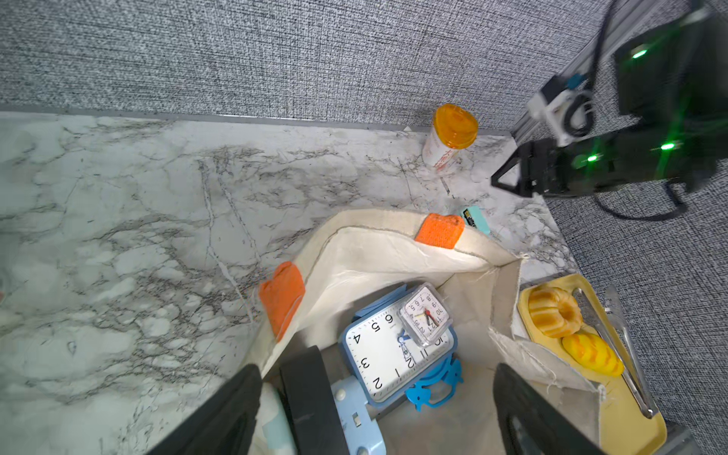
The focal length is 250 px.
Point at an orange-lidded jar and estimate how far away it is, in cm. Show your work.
Position in the image: (453, 131)
Opposite edges: (430, 131), (470, 144)
Size in pixels = sqrt((470 - 430)^2 + (144 - 131)^2) = 42 px
Real size ≈ 8.2 cm
Distance from the camera = focal length * real size / size in pixels = 250 * 8.2 / 42 = 48.8 cm
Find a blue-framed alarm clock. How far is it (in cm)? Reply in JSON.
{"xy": [393, 356], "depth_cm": 33.0}
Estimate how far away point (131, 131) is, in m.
0.414
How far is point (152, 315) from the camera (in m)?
0.329
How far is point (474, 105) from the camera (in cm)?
64.8
